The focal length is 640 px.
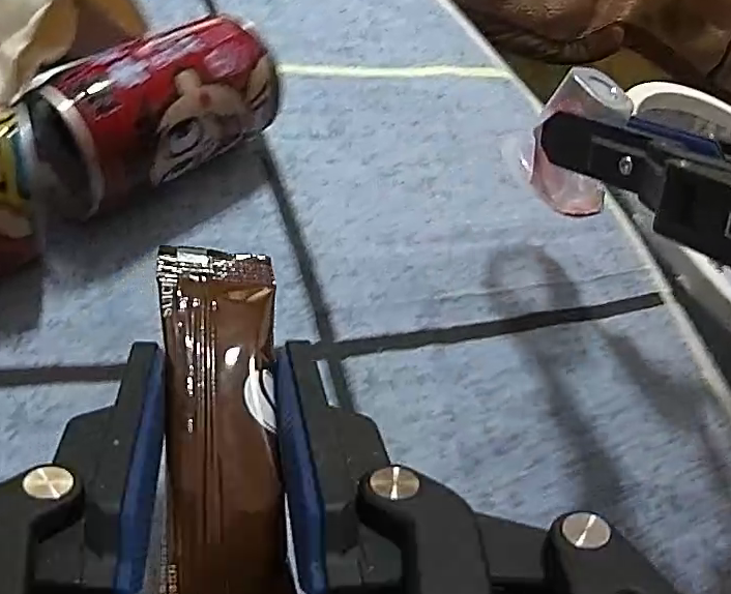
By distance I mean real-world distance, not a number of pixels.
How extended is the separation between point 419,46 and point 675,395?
0.738 feet

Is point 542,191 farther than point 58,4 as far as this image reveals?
Yes

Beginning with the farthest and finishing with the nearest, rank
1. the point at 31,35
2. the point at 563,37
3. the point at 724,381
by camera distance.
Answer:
the point at 563,37
the point at 724,381
the point at 31,35

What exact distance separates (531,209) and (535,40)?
1.828 ft

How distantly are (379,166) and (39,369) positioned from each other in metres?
0.157

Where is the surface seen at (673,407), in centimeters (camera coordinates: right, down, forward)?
(12.1, 4.5, 22.5)

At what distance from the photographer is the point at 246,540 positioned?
0.103 metres

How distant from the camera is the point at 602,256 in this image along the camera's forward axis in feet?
0.871

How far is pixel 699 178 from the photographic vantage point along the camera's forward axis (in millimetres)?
133

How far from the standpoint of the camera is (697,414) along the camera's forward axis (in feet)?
0.741

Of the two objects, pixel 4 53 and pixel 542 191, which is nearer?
pixel 4 53

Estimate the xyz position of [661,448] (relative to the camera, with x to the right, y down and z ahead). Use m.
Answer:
(0.109, 0.057, 0.211)

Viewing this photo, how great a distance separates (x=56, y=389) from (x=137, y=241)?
2.40 inches

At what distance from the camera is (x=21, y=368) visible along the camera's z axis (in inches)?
6.35

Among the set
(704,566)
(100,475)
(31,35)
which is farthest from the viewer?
(704,566)

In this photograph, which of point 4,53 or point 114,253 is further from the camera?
point 114,253

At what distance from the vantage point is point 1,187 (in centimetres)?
14.9

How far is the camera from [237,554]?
0.332 feet

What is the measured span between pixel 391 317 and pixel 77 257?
10.5 centimetres

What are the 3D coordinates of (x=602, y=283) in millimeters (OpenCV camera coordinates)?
(100, -3, 255)

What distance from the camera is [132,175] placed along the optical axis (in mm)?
185

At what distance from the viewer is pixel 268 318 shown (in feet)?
0.417

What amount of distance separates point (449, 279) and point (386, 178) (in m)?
0.053
